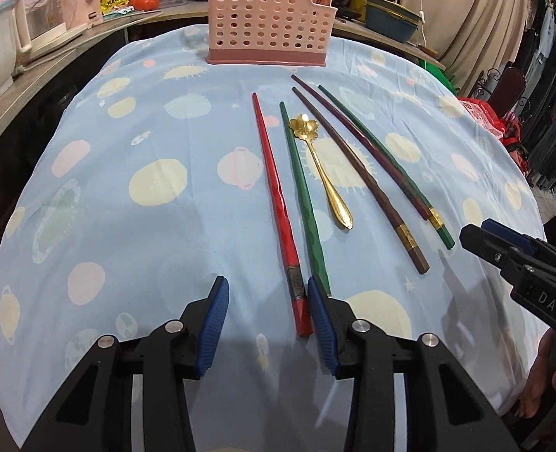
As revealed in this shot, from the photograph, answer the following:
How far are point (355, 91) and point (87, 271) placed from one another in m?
0.350

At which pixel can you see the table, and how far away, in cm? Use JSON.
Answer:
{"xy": [120, 238], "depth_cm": 12.9}

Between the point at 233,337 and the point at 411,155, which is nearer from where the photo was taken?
the point at 233,337

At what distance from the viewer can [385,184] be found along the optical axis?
0.620ft

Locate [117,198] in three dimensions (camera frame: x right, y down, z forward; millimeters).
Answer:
(-116, -19, 144)

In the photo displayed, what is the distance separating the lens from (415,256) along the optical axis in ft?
0.497

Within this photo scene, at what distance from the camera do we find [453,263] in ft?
0.514

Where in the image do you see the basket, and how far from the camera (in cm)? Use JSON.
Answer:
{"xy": [267, 18], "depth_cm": 23.1}

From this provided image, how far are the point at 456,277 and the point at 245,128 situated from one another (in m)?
0.223

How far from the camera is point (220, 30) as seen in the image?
9.42 inches

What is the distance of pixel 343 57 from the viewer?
35.1 centimetres

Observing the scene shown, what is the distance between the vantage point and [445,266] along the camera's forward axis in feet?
0.505

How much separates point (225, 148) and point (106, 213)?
0.107 m

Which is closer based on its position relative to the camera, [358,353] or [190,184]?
[358,353]

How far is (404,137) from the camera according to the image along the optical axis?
0.237 m

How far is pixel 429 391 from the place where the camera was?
4.6 centimetres

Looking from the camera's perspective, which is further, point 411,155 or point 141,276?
point 411,155

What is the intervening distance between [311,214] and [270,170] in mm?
48

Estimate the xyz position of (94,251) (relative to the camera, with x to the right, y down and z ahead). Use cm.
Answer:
(-11.8, 1.7, 12.0)
